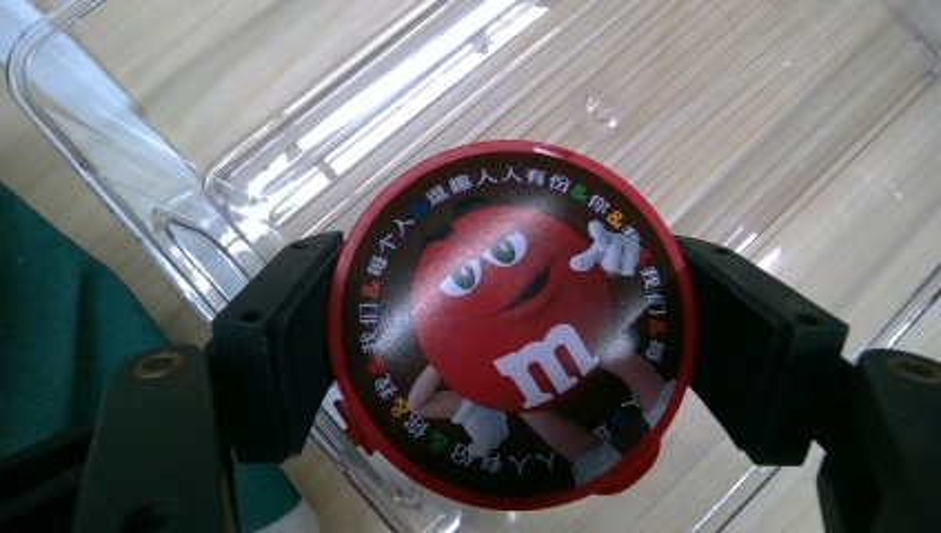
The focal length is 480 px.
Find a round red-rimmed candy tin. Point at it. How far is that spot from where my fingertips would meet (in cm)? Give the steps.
Where the fingertips would meet: pixel (513, 275), depth ≈ 11.2 cm
Round red-rimmed candy tin: pixel (513, 320), depth ≈ 8.0 cm
Ahead = object depth - fingertip depth = 8.0 - 11.2 = -3.2 cm
Right of the fingertips ≈ -0.3 cm
Down from the fingertips ≈ 0.7 cm
Straight-line distance = sqrt(ahead^2 + right^2 + down^2) = sqrt((-3.2)^2 + (-0.3)^2 + 0.7^2) = 3.3 cm
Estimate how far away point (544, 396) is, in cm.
7.9
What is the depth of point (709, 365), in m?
0.09
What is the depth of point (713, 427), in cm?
17.2
